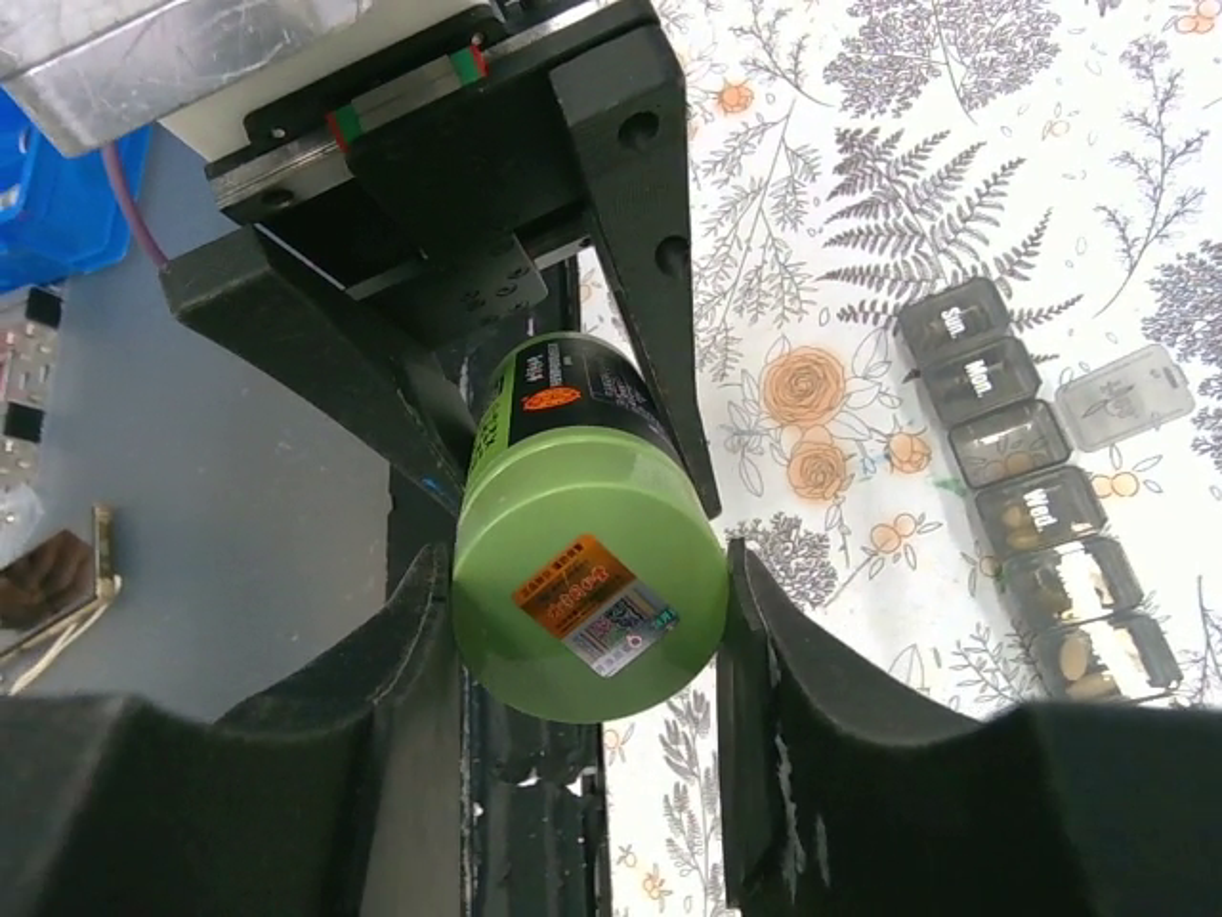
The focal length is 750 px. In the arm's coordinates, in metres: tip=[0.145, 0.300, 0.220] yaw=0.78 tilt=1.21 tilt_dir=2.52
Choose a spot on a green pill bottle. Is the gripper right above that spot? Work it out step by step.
Green pill bottle: pixel (592, 581)
Where the gripper would land: (604, 563)
Offset right in the picture: about 0.006 m
Offset up in the picture: about -0.006 m
Picture right, in the arm's axes = (cos(yaw), sin(yaw)) = (cos(0.78), sin(0.78)) = (0.711, 0.703)
Picture up, in the arm's axes = (-sin(yaw), cos(yaw)) = (-0.703, 0.711)
Move = offset right * picture right + offset up * picture up = 0.006 * (0.711, 0.703) + (-0.006) * (-0.703, 0.711) = (0.008, 0.000) m
Goal = tip + move = (0.145, 0.300) + (0.008, 0.000) = (0.153, 0.300) m
Length of the move = sqrt(0.008^2 + 0.000^2) = 0.008 m
Lined up (within 0.02 m)? 0.008 < 0.02, so yes
